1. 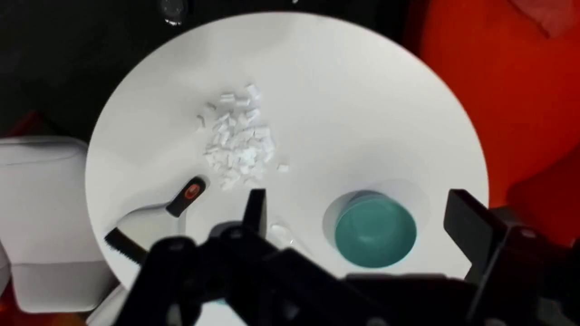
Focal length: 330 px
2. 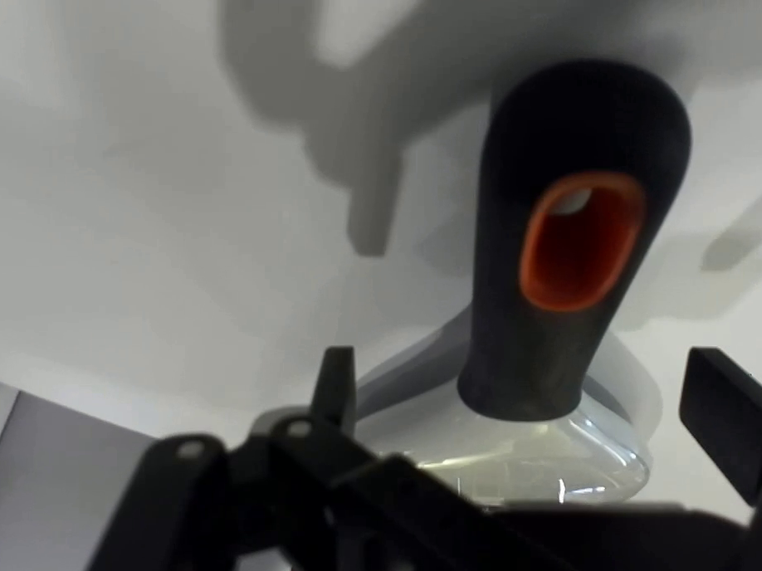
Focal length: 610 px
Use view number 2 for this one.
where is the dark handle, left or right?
right

